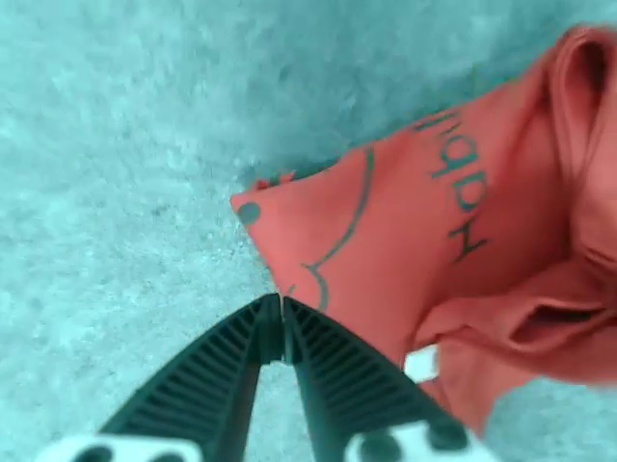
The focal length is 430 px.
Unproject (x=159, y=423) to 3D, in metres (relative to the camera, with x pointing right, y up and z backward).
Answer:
(-0.028, -0.036, -0.082)

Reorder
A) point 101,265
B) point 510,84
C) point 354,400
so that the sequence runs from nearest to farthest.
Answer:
1. point 354,400
2. point 510,84
3. point 101,265

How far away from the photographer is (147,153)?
0.607 feet

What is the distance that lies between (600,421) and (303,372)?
0.18m

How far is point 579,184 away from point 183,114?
163 millimetres

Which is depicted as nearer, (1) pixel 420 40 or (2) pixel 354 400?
(2) pixel 354 400

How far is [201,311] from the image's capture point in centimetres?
19.8

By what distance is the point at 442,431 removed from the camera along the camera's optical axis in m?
0.08

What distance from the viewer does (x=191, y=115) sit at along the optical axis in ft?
0.60

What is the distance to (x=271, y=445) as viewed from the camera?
0.21 m

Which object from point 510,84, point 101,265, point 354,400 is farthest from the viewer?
point 101,265

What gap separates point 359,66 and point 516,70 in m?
0.06

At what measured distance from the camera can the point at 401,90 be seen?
17.7 centimetres

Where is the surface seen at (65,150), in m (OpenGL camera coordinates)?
(-0.103, 0.035, -0.186)

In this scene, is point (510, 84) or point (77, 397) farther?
point (77, 397)

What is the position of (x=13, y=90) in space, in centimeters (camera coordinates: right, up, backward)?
(-12.3, 5.9, -18.2)

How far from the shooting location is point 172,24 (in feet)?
0.58

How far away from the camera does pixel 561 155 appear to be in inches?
6.85

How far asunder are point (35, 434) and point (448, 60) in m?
0.26

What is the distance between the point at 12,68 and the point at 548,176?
0.23 m

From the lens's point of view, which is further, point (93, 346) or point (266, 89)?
point (93, 346)

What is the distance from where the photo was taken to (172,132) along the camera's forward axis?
18.3 cm
